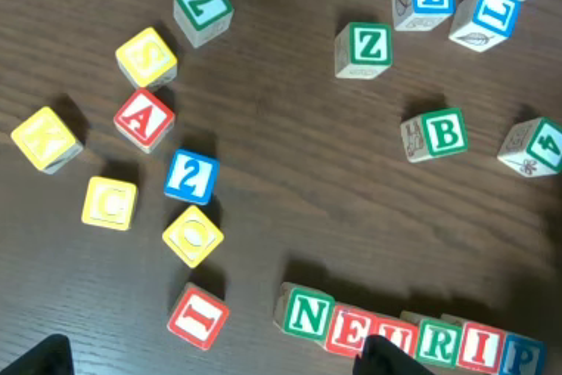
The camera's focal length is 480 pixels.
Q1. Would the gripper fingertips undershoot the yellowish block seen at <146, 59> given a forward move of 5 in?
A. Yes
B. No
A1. A

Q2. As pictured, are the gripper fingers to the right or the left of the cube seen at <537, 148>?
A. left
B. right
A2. A

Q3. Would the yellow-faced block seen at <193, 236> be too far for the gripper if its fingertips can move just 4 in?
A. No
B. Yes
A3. B

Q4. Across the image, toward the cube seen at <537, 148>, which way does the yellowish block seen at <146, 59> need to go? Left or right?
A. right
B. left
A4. A

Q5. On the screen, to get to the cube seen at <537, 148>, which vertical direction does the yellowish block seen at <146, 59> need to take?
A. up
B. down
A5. B

